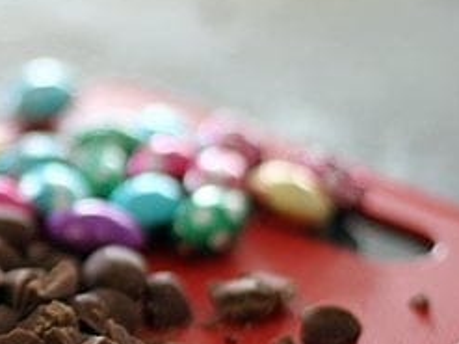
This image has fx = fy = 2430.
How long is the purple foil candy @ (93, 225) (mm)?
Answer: 27
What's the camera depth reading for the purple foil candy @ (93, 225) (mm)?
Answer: 671
